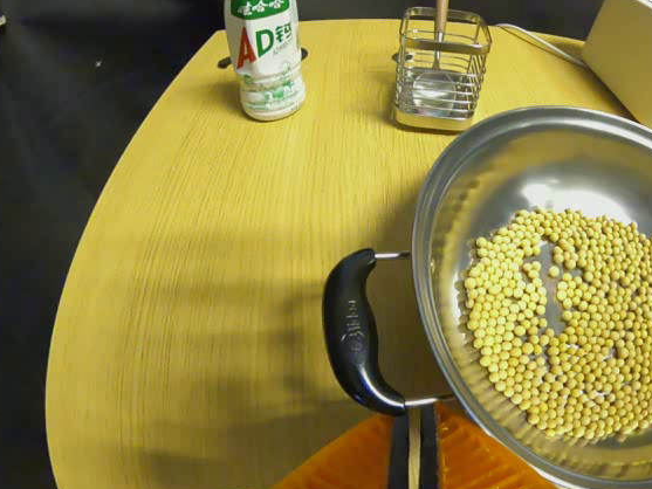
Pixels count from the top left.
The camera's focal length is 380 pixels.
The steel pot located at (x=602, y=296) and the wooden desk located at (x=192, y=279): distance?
28.3 centimetres
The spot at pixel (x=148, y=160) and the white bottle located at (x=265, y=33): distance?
16.7 centimetres
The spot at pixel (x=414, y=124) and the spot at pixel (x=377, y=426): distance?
28.4 centimetres
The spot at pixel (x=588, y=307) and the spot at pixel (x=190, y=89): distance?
47.3 centimetres
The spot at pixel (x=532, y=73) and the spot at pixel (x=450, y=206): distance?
33.8 centimetres
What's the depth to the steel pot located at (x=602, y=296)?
20.4 centimetres
